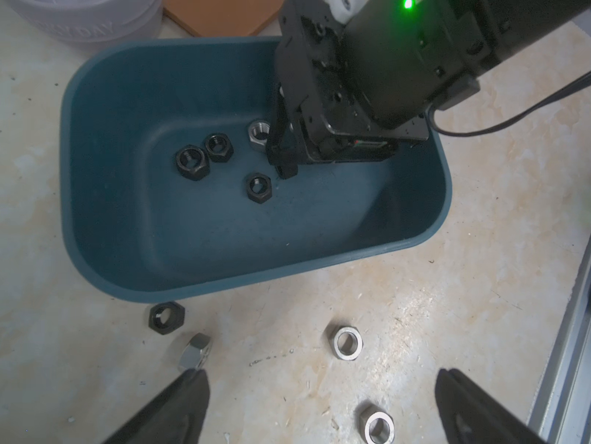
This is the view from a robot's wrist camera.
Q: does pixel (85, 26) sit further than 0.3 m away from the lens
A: No.
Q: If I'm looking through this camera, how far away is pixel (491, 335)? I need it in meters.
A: Approximately 0.209 m.
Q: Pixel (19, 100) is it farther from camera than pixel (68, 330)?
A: Yes.
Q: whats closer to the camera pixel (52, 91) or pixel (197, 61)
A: Pixel (197, 61).
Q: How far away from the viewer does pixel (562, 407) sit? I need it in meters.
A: Approximately 0.195 m.
